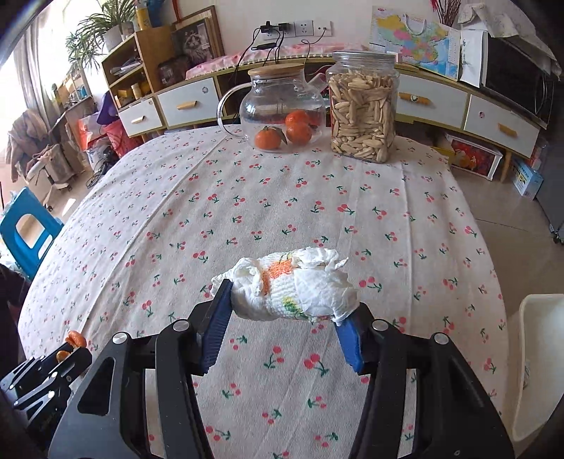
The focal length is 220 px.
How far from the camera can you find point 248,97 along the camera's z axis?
0.283m

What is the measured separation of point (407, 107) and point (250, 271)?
85.3cm

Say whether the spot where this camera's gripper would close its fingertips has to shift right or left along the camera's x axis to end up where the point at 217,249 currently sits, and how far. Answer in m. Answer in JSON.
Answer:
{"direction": "left", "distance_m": 0.064}

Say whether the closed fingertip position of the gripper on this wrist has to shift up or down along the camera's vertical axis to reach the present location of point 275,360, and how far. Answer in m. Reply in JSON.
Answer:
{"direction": "down", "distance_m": 0.054}

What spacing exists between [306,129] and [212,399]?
0.344 metres

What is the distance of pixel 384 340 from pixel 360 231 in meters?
0.144

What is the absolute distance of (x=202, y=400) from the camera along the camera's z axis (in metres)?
0.114

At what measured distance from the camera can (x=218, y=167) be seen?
30.8cm

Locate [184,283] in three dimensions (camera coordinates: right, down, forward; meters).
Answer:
(-0.091, 0.049, 0.184)

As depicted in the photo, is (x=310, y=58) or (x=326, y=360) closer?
(x=326, y=360)

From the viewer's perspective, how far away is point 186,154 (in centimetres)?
35.1

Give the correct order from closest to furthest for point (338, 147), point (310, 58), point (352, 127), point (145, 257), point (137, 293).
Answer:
1. point (137, 293)
2. point (145, 257)
3. point (352, 127)
4. point (338, 147)
5. point (310, 58)

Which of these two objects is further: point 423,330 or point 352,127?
point 352,127

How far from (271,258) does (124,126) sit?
4.880 feet

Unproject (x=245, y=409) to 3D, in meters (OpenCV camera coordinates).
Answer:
(-0.025, 0.122, 0.109)

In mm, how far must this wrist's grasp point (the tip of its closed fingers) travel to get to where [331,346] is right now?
56

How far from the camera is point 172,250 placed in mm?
212

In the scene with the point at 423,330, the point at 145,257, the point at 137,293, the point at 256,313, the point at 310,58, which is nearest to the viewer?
the point at 256,313

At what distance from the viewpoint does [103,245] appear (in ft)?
0.761

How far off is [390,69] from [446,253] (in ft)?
0.733

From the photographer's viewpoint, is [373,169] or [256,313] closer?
[256,313]

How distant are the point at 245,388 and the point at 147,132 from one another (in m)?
1.463

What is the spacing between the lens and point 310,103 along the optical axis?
277 millimetres

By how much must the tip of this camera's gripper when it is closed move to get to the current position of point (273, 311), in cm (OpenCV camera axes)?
(-0.5, 0.1, -3.3)

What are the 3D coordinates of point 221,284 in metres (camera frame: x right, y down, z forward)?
(-0.030, 0.027, 0.104)

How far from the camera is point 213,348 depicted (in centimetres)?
7.4

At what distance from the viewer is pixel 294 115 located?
11.30 inches
